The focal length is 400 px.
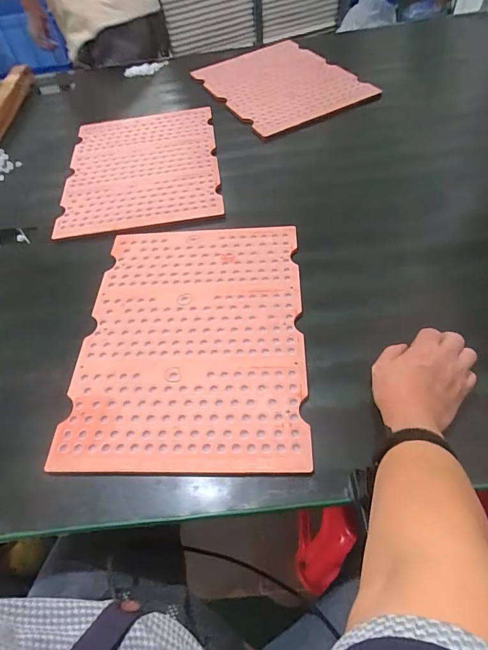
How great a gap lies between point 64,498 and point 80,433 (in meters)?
0.07

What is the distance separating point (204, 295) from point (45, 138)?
0.66 m

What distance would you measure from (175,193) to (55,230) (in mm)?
218

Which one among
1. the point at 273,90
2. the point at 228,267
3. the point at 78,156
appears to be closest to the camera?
the point at 228,267

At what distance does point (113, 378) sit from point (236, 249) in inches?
10.73

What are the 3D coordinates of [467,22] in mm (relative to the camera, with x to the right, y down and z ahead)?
(581, -785, 1045)

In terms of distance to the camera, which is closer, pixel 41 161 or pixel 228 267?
pixel 228 267

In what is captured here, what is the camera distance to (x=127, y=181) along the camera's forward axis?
0.77 m

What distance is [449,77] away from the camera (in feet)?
3.00

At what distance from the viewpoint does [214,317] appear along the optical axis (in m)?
0.56

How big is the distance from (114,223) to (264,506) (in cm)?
52.4

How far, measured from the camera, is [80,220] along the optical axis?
70.9cm

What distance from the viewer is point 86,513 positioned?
0.42 metres

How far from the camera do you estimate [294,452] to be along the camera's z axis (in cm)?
43.5

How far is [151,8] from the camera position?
127.5cm

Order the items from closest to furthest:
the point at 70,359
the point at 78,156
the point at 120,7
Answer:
the point at 70,359
the point at 78,156
the point at 120,7

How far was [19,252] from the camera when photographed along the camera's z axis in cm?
68.4

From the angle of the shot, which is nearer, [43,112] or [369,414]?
[369,414]

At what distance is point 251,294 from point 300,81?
66.5cm

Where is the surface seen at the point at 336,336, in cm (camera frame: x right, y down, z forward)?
(12.4, 1.5, 53.6)

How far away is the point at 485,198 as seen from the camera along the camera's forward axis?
0.70 meters

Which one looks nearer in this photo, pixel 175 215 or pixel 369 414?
pixel 369 414

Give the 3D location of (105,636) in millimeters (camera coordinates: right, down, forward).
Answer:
(-100, 224, 290)
